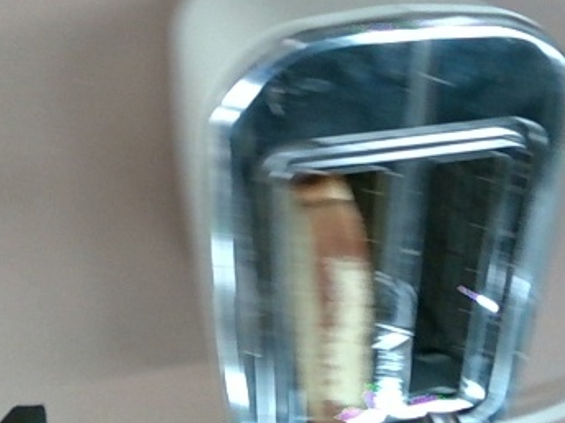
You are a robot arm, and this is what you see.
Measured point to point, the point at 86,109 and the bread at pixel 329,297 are 23.6 cm apart.
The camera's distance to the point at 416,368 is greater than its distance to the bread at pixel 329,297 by 11.4 cm.
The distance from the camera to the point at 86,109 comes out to 39.2 cm.
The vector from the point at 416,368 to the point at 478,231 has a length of 8.9 cm.
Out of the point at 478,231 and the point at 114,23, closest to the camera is the point at 478,231.
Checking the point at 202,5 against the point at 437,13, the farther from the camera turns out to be the point at 202,5.
